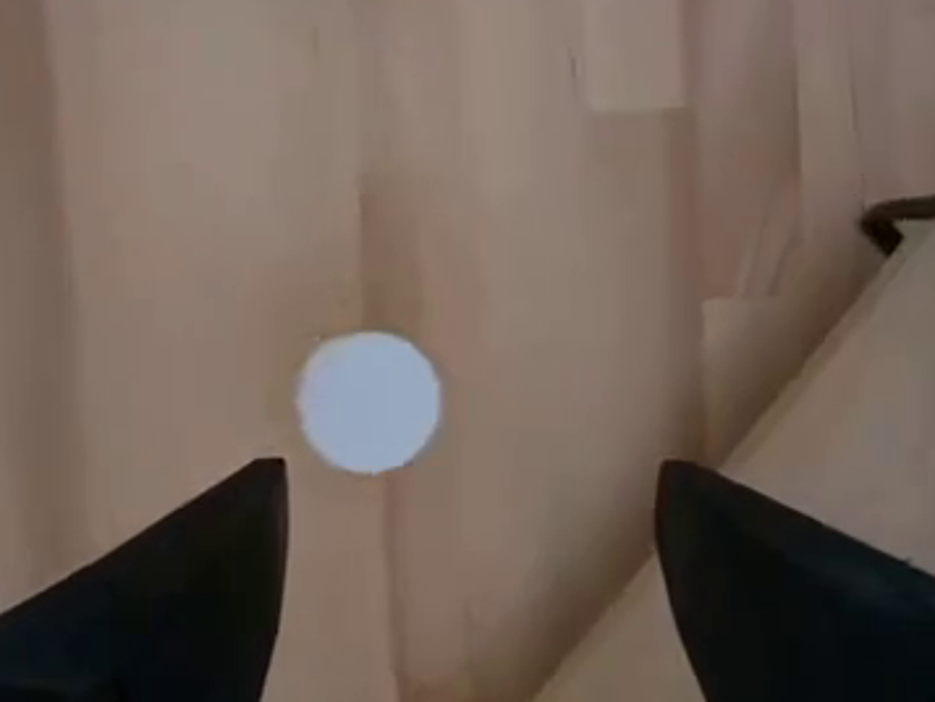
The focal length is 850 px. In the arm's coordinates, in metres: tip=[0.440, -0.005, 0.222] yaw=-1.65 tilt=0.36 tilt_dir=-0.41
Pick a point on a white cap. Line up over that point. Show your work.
White cap: at (370, 402)
Where the gripper would land: (382, 417)
Gap right in the picture ≈ -0.003 m
Gap up in the picture ≈ 0.005 m
Picture right, in the arm's axes = (cos(yaw), sin(yaw)) = (cos(-1.65), sin(-1.65)) = (-0.079, -0.997)
Picture up, in the arm's axes = (-sin(yaw), cos(yaw)) = (0.997, -0.079)
Move = gap right · picture right + gap up · picture up = -0.003 · (-0.079, -0.997) + 0.005 · (0.997, -0.079) = (0.005, 0.003) m
Goal = tip + move = (0.440, -0.005) + (0.005, 0.003) = (0.445, -0.002) m
Distance to move = √(0.005² + 0.003²) = 0.006 m
Lined up to begin with (within 0.02 m)? 0.006 < 0.02, so yes
